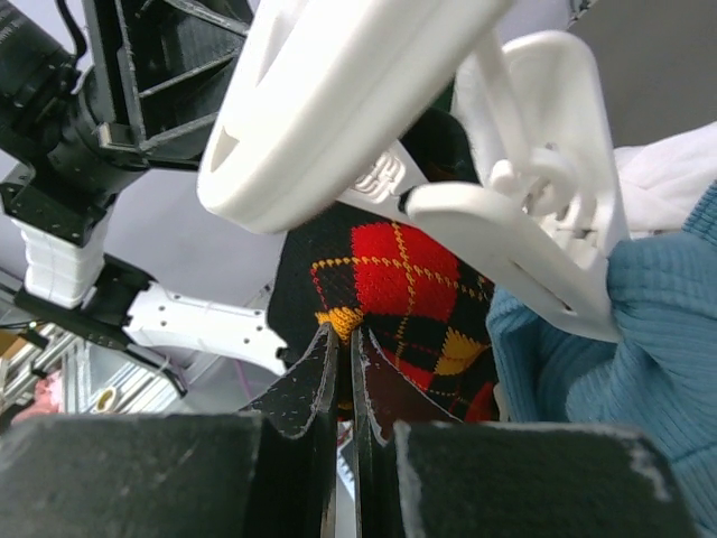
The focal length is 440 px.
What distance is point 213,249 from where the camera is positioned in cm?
75.0

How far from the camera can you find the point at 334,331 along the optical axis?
13.5 centimetres

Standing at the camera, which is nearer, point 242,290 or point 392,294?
point 392,294

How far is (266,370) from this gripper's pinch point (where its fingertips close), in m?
0.585

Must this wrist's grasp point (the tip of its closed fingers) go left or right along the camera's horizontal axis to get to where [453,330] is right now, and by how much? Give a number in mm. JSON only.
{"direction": "right", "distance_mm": 38}

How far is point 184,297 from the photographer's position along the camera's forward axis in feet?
1.697

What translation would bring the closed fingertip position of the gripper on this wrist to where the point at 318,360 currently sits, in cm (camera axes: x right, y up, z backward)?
(-0.6, -0.1, 4.2)

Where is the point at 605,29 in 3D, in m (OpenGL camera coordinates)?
(0.423, 0.416, -0.742)

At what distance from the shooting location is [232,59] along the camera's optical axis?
0.162 m

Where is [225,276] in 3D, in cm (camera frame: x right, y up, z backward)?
(-23.8, -0.6, -78.6)

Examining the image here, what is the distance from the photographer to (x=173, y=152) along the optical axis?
19.2 centimetres

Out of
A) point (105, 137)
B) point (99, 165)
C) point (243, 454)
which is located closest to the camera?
point (243, 454)

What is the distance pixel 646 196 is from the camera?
0.486 metres

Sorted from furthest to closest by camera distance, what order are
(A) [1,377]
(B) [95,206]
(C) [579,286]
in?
(A) [1,377], (B) [95,206], (C) [579,286]

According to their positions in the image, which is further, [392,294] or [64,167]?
[64,167]

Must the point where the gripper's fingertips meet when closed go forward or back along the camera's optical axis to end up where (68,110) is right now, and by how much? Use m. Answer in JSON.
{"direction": "forward", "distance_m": 0.095}

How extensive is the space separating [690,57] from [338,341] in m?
0.752

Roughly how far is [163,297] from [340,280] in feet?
1.420

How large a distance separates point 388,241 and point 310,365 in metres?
0.055

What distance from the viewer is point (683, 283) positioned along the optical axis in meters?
0.069

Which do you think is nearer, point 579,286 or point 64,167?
point 579,286

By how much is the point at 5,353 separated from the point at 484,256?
1.484 meters

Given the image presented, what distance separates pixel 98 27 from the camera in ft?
0.569

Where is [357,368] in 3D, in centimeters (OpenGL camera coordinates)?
(0.0, -2.3, -10.4)

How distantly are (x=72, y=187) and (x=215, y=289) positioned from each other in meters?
0.521

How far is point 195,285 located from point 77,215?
0.489m

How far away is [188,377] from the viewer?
78.5 centimetres
